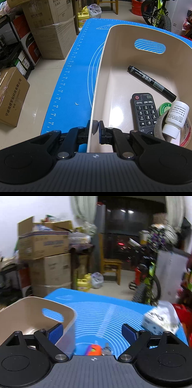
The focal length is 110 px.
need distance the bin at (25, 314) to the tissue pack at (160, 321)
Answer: A straight line from the bin at (25, 314) to the tissue pack at (160, 321) would be 43.8 cm long.
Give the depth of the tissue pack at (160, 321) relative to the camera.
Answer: From the look of it, the tissue pack at (160, 321) is 31.1 cm from the camera.
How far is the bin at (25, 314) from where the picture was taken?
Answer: From the lens, the bin at (25, 314) is about 29.8 cm away.
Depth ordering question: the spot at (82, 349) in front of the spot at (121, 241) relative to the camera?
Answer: yes
